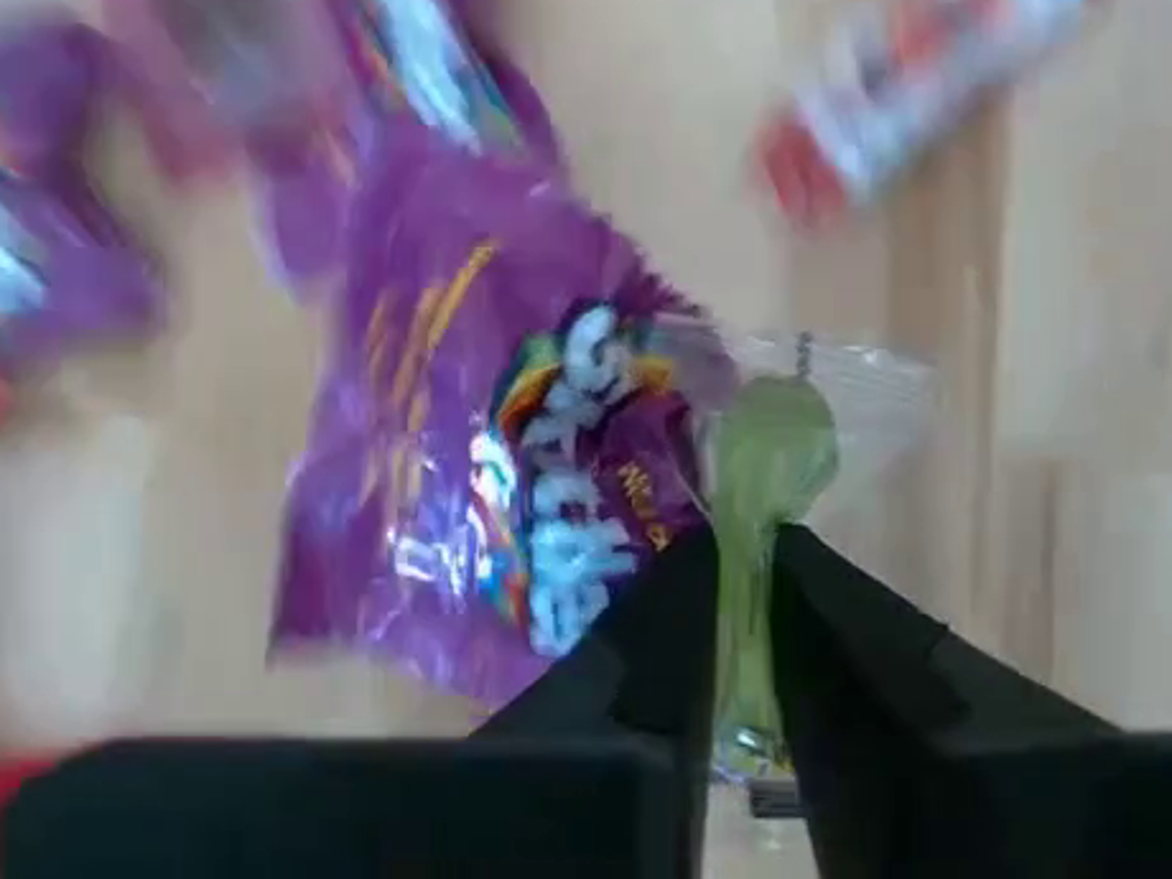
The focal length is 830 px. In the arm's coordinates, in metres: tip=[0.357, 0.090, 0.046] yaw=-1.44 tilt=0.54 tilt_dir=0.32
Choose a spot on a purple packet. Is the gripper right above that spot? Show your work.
Purple packet: pixel (1, 276)
Where the gripper would land: (752, 563)
Offset right in the image ≈ -0.154 m
Offset up in the image ≈ 0.058 m
Image right, in the arm's axes = (cos(yaw), sin(yaw)) = (cos(-1.44), sin(-1.44)) = (0.130, -0.991)
Image up, in the arm's axes = (-sin(yaw), cos(yaw)) = (0.991, 0.130)
Move = offset right × image right + offset up × image up = -0.154 × (0.130, -0.991) + 0.058 × (0.991, 0.130) = (0.037, 0.160) m
New position = tip + move = (0.357, 0.090) + (0.037, 0.160) = (0.394, 0.250) m
Length of the move = √(0.037² + 0.160²) = 0.164 m
Lined up (within 0.02 m)? 0.164 ≥ 0.02, so no
